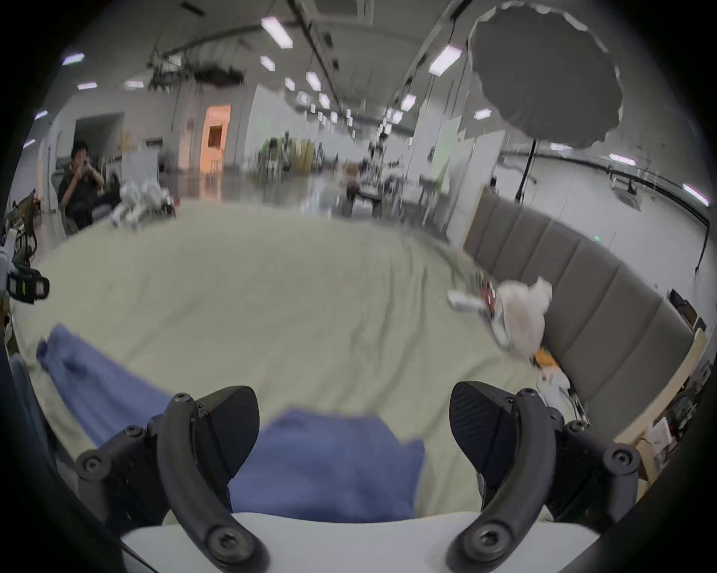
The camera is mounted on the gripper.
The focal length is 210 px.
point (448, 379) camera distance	338 millimetres
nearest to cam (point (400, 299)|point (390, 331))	Point (390, 331)
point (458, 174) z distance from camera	3028 millimetres
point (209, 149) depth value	4735 millimetres
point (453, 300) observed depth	554 millimetres
